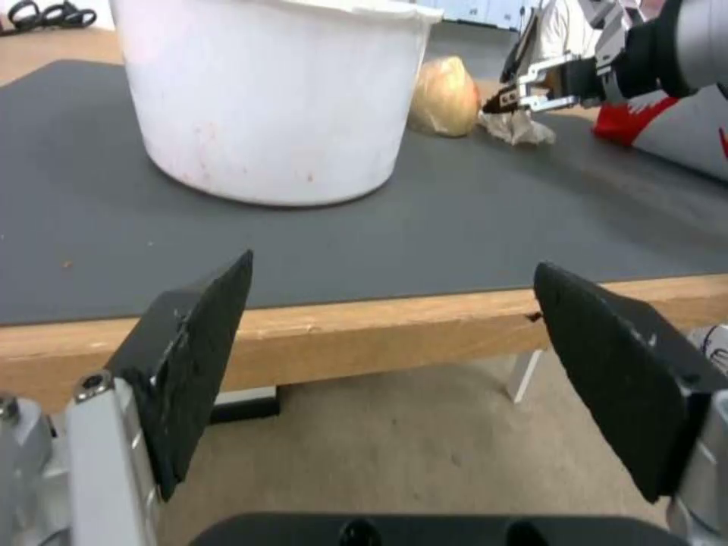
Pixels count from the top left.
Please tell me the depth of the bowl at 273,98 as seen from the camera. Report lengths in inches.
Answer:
7.5 inches, roughly.
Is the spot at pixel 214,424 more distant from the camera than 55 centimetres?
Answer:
yes
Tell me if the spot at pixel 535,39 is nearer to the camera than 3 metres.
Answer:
yes
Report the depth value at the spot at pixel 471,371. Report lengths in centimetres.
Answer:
The camera is 133.5 centimetres from the spot at pixel 471,371.
